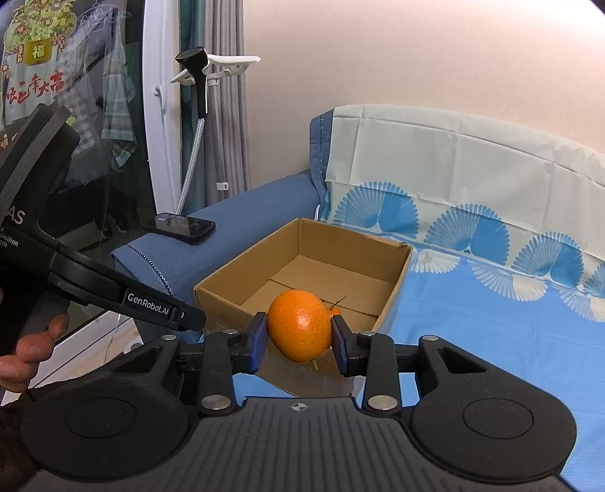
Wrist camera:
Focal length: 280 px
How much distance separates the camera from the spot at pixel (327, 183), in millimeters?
889 mm.
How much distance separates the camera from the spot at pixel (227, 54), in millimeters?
947 mm.
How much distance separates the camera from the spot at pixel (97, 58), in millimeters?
948 mm.
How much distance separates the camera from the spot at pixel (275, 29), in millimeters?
912 mm.
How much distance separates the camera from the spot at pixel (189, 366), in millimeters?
89 mm.
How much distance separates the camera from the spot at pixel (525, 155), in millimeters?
576 mm.
